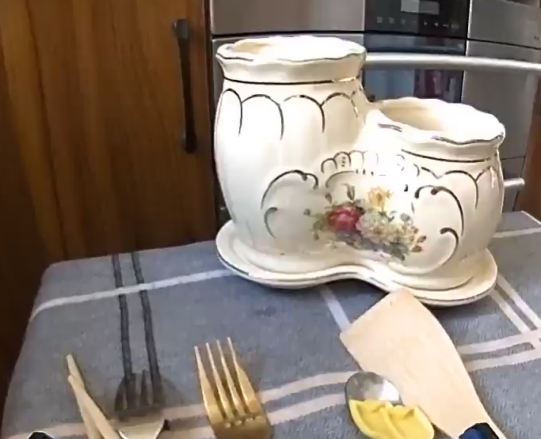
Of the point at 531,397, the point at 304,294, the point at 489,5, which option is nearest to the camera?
the point at 531,397

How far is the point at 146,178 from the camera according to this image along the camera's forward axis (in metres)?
0.545

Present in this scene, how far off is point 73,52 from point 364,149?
342 mm

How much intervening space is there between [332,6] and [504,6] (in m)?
0.321

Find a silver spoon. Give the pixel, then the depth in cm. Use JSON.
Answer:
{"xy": [369, 389], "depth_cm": 22.8}

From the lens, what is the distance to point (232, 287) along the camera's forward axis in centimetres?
31.7

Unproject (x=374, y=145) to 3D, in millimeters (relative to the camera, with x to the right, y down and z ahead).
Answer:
(56, -41, 258)

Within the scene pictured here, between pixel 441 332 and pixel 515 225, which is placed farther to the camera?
pixel 515 225

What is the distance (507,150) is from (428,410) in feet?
2.318

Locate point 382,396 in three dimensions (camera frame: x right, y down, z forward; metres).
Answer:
(0.056, 0.086, 0.225)

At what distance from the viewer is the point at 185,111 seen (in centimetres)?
51.3

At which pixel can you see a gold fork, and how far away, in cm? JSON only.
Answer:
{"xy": [238, 408], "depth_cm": 22.4}

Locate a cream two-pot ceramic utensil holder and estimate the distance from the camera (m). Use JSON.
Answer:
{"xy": [356, 157], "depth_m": 0.260}

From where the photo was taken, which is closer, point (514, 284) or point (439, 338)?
point (439, 338)

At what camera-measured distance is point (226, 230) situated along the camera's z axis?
1.115ft

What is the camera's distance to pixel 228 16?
50.5 cm

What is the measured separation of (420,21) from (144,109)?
385 millimetres

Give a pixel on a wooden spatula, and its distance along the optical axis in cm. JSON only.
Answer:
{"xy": [407, 361], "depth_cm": 24.0}

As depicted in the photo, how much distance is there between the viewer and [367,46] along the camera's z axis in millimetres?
595

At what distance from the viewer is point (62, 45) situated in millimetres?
442

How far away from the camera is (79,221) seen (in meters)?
0.528

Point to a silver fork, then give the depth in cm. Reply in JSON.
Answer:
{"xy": [143, 417], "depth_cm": 20.4}
